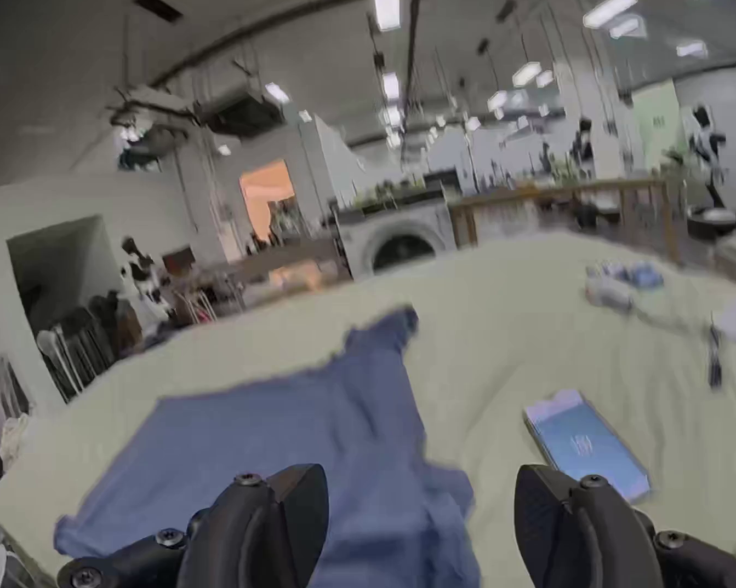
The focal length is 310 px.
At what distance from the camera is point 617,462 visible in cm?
18.4

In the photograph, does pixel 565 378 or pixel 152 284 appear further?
pixel 152 284

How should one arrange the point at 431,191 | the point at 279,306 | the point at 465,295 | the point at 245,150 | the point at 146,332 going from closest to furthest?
the point at 465,295 → the point at 279,306 → the point at 431,191 → the point at 146,332 → the point at 245,150

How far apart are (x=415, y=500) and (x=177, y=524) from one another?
11.99 inches

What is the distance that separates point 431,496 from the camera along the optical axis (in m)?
0.225

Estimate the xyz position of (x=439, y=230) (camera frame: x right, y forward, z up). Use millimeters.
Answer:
(375, 1620, 344)

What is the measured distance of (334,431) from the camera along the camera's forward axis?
37.1cm

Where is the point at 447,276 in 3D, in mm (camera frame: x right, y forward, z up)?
(231, 892, 55)

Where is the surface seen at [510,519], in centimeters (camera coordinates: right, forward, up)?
(11.3, 19.3, -18.7)

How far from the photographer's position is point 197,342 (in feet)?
3.444

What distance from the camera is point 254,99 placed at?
4.678 meters

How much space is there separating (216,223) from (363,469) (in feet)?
21.956

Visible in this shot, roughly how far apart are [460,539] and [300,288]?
206.7 cm

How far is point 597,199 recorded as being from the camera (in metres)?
3.453

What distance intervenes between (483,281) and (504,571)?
67.6 centimetres

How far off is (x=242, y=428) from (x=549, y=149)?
23.624 feet

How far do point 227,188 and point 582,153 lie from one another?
22.077ft

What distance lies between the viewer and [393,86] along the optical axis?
6301 mm

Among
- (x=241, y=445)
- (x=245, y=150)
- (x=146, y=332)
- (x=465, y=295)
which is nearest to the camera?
(x=241, y=445)

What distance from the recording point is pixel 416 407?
1.199 feet

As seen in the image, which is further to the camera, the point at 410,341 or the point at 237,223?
the point at 237,223

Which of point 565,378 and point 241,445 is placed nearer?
point 565,378

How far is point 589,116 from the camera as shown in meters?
4.561
